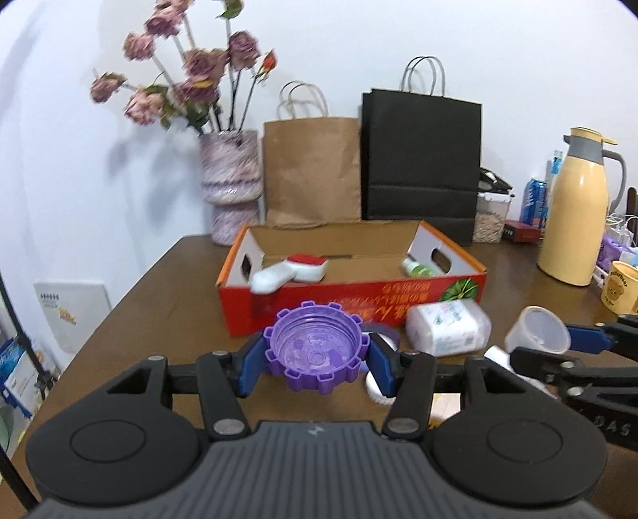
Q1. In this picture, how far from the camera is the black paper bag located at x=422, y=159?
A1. Roughly 0.552 meters from the viewpoint.

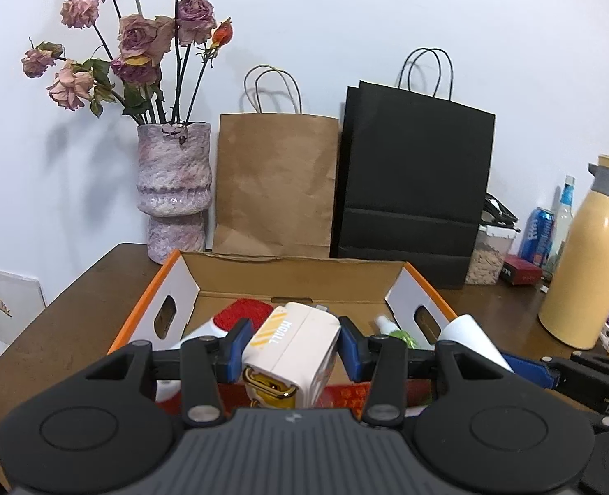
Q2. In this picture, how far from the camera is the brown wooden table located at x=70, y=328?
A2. Roughly 0.300 meters from the viewpoint.

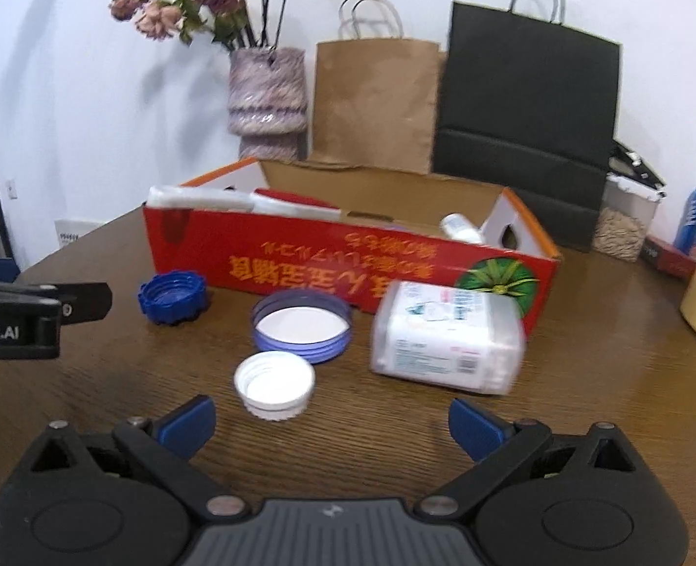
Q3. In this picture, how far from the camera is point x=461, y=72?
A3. Roughly 0.417 meters from the viewpoint.

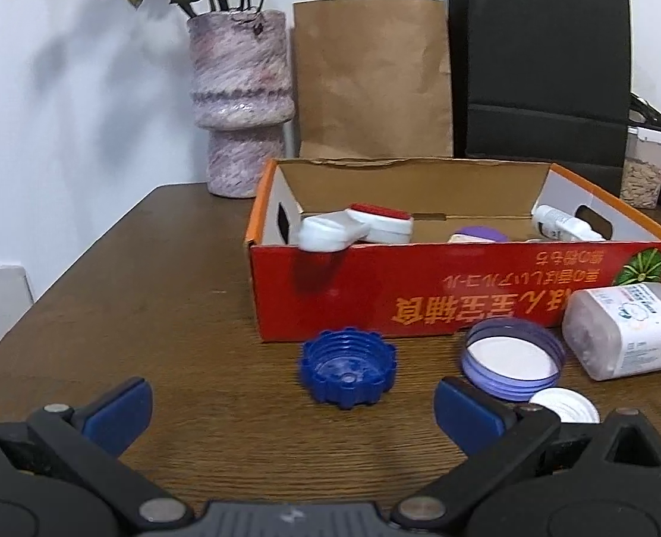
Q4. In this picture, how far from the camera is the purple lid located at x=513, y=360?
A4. Roughly 0.260 meters from the viewpoint.

